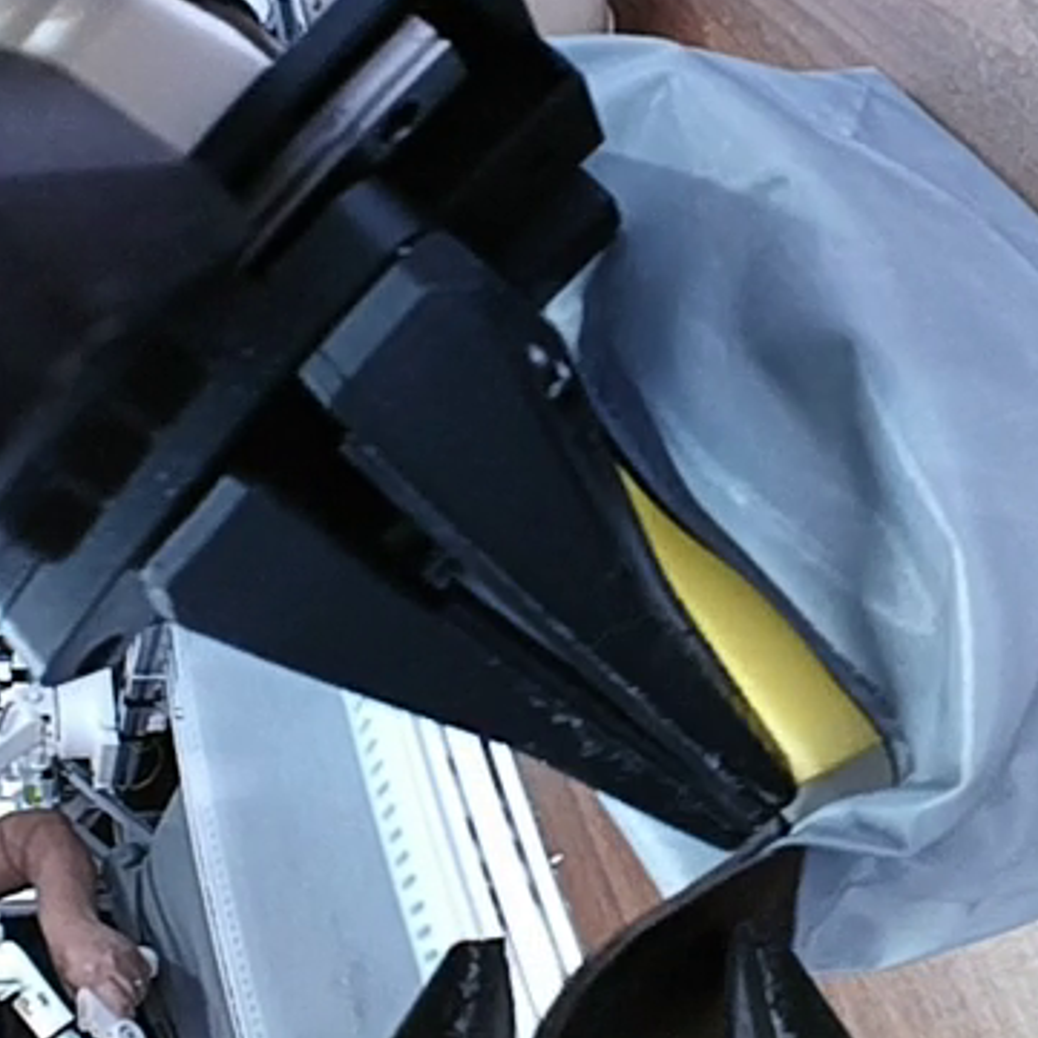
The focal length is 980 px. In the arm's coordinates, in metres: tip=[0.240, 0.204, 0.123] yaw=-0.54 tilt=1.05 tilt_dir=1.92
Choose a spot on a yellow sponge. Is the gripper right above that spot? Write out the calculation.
Yellow sponge: pixel (820, 731)
Where the gripper would land: (823, 916)
Gap right in the image ≈ 0.002 m
Gap up in the image ≈ 0.024 m
Image right, in the arm's axes = (cos(yaw), sin(yaw)) = (cos(-0.54), sin(-0.54)) = (0.858, -0.514)
Image up, in the arm's axes = (-sin(yaw), cos(yaw)) = (0.514, 0.858)
Move = gap right * image right + gap up * image up = 0.002 * (0.858, -0.514) + 0.024 * (0.514, 0.858) = (0.014, 0.020) m
Goal = tip + move = (0.240, 0.204) + (0.014, 0.020) = (0.254, 0.224) m
Distance to move = sqrt(0.014^2 + 0.020^2) = 0.024 m
Lined up (within 0.02 m)? 0.024 >= 0.02, so no
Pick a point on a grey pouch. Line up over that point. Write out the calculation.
Grey pouch: pixel (852, 357)
Where the gripper would land: (823, 916)
Gap right in the image ≈ 0.012 m
Gap up in the image ≈ 0.068 m
Image right, in the arm's axes = (cos(yaw), sin(yaw)) = (cos(-0.54), sin(-0.54)) = (0.858, -0.514)
Image up, in the arm's axes = (-sin(yaw), cos(yaw)) = (0.514, 0.858)
Move = gap right * image right + gap up * image up = 0.012 * (0.858, -0.514) + 0.068 * (0.514, 0.858) = (0.045, 0.052) m
Goal = tip + move = (0.240, 0.204) + (0.045, 0.052) = (0.285, 0.256) m
Distance to move = sqrt(0.045^2 + 0.052^2) = 0.069 m
Lined up to begin with (within 0.02 m)? 0.069 >= 0.02, so no
